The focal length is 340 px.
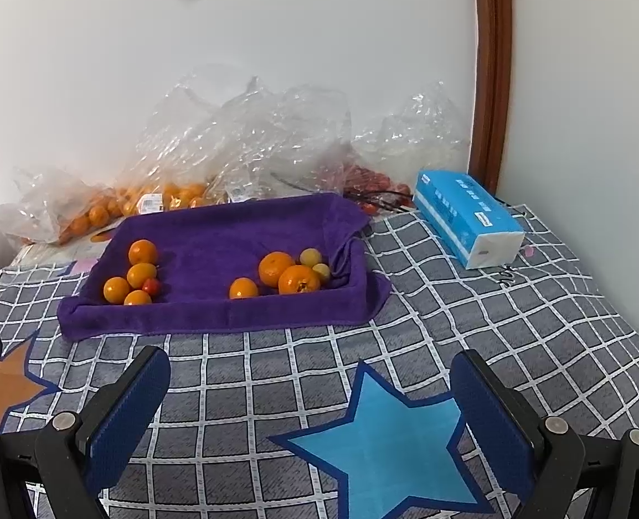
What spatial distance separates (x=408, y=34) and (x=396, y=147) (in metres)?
0.23

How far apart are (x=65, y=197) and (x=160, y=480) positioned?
45.1 cm

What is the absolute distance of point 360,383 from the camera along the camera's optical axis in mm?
283

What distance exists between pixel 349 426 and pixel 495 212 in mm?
306

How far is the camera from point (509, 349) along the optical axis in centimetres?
28.8

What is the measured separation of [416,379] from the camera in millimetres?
278

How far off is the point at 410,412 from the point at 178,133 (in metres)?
0.52

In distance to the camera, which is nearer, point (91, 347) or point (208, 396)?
point (208, 396)

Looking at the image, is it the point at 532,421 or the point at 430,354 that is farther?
the point at 430,354

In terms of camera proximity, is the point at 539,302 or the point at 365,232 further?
the point at 365,232

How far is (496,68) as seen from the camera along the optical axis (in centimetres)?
52.2

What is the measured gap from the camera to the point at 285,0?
1.484 feet

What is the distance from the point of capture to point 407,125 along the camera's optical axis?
0.53 m

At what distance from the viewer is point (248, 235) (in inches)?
18.36

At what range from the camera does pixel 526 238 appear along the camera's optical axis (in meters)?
0.45

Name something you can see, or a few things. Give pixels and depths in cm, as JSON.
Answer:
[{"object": "blue tissue pack", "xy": [470, 217], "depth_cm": 37.4}, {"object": "blue star", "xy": [387, 453], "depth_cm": 22.4}]

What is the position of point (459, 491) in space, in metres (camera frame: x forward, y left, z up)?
(0.192, -0.104, -0.170)

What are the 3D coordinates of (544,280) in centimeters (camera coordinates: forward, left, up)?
(35.4, -27.7, -2.6)
